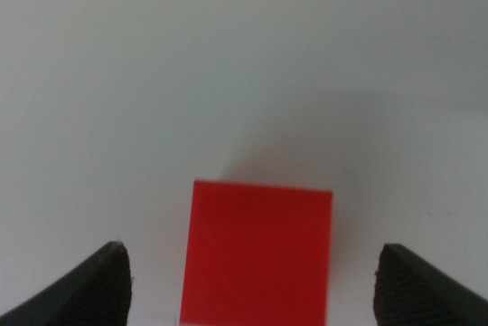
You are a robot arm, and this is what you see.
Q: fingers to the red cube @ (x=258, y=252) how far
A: 2.4 cm
